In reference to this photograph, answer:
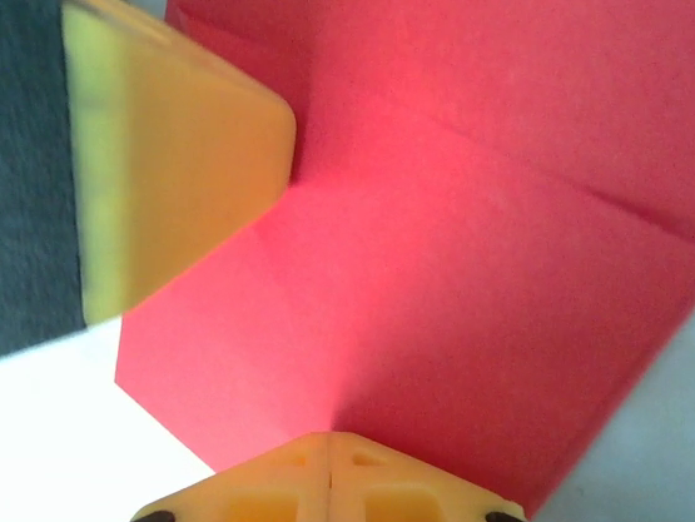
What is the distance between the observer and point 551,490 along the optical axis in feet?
0.241

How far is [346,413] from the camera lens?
3.54 inches

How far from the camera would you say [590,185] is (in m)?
0.062

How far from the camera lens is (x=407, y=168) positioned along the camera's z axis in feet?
0.242

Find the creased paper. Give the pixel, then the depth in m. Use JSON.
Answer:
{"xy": [482, 244], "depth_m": 0.071}

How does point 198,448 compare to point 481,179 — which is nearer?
point 481,179

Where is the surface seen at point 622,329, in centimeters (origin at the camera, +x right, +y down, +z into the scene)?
(3.5, 0.9, 6.4)

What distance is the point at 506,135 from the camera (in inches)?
2.59

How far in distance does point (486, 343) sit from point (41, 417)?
15.3 centimetres

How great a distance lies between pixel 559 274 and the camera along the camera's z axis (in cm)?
6.6

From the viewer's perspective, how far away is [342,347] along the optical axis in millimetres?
87

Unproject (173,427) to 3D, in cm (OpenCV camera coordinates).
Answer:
(-4.3, 4.2, 12.0)

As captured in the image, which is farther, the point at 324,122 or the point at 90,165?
the point at 324,122

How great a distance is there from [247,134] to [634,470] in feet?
0.228

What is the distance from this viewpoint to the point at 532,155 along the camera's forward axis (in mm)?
65

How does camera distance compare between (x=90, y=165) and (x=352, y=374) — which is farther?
(x=352, y=374)

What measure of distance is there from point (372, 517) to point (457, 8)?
0.071 metres

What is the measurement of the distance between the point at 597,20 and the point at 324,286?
0.177 ft
